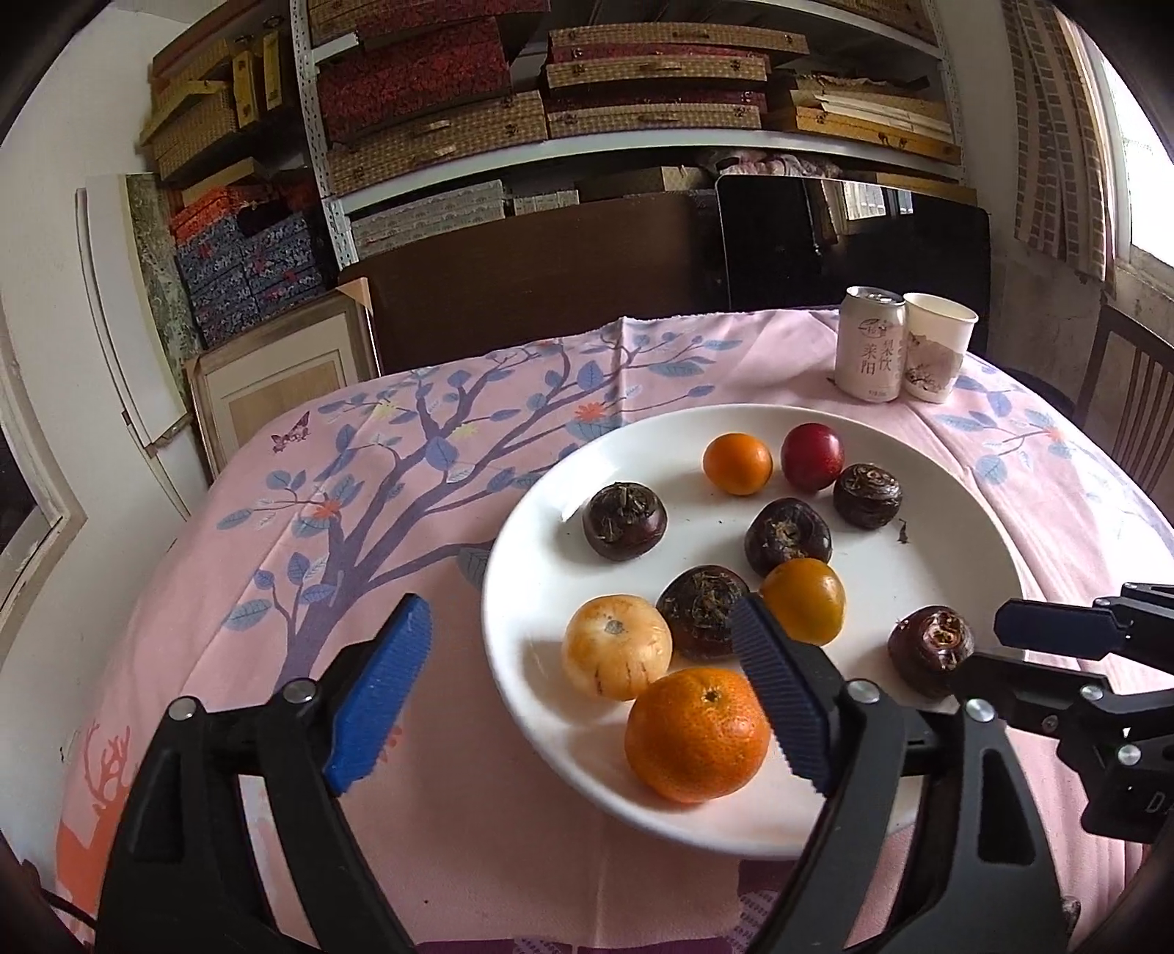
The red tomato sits 23 centimetres from the camera.
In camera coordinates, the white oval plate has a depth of 17 centimetres.
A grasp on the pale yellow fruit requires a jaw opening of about 4 centimetres.
